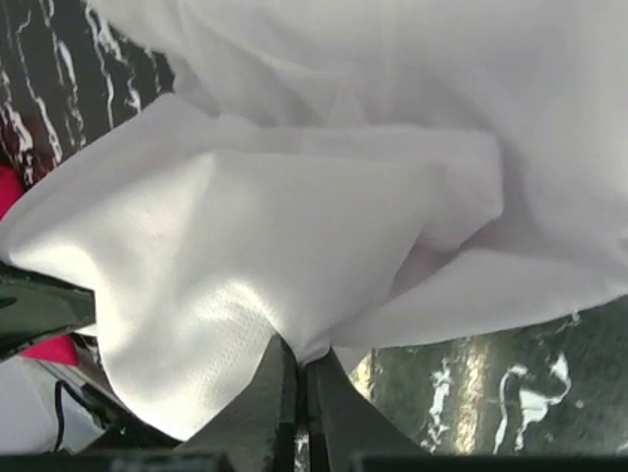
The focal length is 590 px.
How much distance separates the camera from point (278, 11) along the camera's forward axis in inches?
9.80

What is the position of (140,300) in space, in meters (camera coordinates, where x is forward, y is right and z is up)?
(0.193, -0.058, -0.022)

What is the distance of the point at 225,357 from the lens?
0.530 feet

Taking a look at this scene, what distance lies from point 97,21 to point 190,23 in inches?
3.86

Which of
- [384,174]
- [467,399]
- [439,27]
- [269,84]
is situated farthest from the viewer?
[467,399]

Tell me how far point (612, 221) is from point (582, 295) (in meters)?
0.028

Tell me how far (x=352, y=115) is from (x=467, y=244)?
0.072 meters

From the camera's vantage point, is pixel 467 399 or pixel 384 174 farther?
pixel 467 399

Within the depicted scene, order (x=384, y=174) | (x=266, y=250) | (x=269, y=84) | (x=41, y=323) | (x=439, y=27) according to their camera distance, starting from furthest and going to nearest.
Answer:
(x=269, y=84)
(x=41, y=323)
(x=439, y=27)
(x=384, y=174)
(x=266, y=250)

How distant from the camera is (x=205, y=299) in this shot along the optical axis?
167mm

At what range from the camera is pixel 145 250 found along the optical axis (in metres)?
0.197

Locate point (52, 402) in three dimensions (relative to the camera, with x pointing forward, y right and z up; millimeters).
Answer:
(872, -399, -254)

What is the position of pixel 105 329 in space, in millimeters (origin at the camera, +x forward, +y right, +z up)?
(200, -72, -32)

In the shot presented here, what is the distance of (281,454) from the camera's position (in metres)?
0.073

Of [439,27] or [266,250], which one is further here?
[439,27]

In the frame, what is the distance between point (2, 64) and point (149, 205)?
13.28 inches

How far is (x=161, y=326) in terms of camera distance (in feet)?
0.600

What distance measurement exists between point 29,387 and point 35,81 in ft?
2.096

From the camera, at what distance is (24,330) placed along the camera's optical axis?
0.233 m

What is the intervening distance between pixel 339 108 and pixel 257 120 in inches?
1.75

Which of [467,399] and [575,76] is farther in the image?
[467,399]

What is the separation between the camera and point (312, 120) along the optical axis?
0.258 metres

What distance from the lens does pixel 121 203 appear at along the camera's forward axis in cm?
20.3
